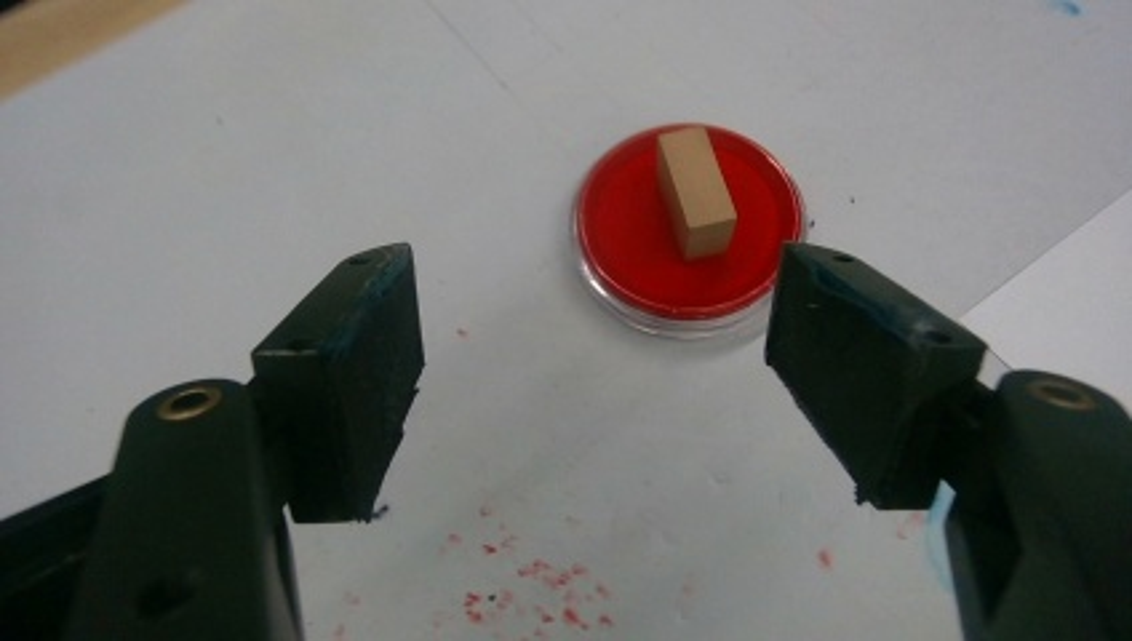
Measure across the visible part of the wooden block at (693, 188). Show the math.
Actual size ~ 4.0 cm
Opposite edges: (675, 132), (714, 251)
Apparent size = sqrt((714 - 675)**2 + (251 - 132)**2) = 125 px
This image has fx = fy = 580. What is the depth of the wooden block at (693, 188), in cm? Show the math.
Depth = focal length * actual size / apparent size = 580 * 4.0 / 125 = 18.6 cm
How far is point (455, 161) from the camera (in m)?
0.234
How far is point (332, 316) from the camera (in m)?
0.083
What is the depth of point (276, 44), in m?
0.269
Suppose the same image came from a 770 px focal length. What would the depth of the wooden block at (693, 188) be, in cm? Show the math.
Depth = focal length * actual size / apparent size = 770 * 4.0 / 125 = 24.6 cm
